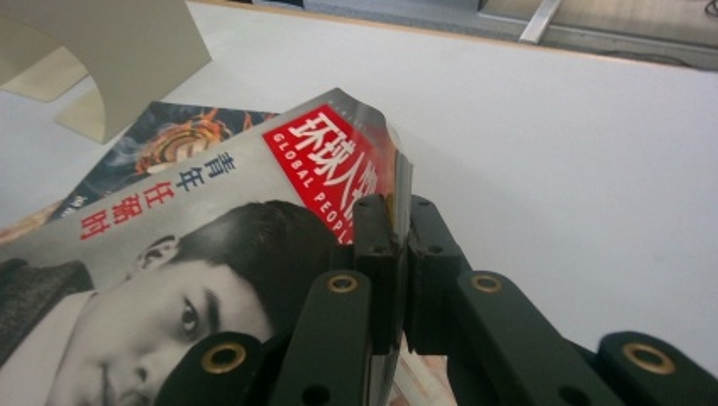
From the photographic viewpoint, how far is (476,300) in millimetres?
66

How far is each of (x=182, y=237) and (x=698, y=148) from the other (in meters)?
0.328

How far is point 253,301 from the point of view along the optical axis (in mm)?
176

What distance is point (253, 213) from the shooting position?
0.679 feet

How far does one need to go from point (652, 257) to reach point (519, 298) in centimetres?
18.9

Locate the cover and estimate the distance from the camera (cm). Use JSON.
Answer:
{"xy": [210, 254], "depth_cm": 19.4}

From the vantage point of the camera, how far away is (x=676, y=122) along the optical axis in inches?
10.07

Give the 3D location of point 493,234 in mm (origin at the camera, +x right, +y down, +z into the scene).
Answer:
(81, 19, 221)

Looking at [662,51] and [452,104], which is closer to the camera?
[452,104]

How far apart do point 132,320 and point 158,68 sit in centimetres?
25.0

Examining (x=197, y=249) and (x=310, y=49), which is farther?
(x=310, y=49)

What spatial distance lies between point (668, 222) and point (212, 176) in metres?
0.272

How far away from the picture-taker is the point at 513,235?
218 millimetres

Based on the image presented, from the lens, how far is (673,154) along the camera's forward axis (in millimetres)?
240

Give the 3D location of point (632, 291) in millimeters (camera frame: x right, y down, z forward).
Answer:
(143, 47, 191)

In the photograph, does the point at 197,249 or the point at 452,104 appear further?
the point at 452,104

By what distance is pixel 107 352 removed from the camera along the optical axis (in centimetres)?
16.7

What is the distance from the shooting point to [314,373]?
50mm
